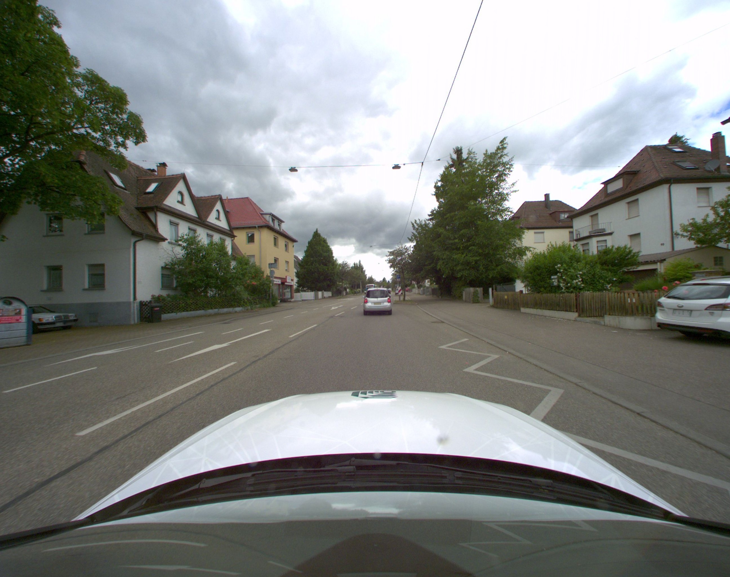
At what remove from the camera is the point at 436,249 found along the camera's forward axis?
24.4 meters

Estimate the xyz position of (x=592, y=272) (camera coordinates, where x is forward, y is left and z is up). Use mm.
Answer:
(10586, -8626, 565)

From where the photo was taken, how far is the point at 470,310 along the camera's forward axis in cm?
1635

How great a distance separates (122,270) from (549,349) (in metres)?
20.3

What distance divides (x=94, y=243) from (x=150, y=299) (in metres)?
4.10

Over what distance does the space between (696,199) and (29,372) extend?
36.3m

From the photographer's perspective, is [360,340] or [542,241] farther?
[542,241]

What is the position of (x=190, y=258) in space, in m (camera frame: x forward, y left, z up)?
(17.41, 11.43, 1.80)

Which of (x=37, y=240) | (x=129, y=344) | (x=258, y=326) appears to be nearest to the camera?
(x=129, y=344)

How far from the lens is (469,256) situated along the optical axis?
22.5 meters

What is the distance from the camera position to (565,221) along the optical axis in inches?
1344

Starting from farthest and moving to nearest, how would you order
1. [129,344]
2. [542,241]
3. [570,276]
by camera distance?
[542,241] → [570,276] → [129,344]

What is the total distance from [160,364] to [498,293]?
16551 millimetres

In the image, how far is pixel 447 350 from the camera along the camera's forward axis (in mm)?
6731

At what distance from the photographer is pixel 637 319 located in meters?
8.04

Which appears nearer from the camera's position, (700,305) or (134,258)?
(700,305)

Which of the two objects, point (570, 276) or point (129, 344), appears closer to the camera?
point (129, 344)

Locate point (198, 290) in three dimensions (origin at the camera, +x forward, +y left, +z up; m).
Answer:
(18.35, 11.51, -0.21)

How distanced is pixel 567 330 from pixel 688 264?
28.8 feet

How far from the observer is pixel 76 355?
804cm

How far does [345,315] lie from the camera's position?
52.0ft

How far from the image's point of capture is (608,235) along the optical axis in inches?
994

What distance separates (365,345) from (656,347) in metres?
6.51
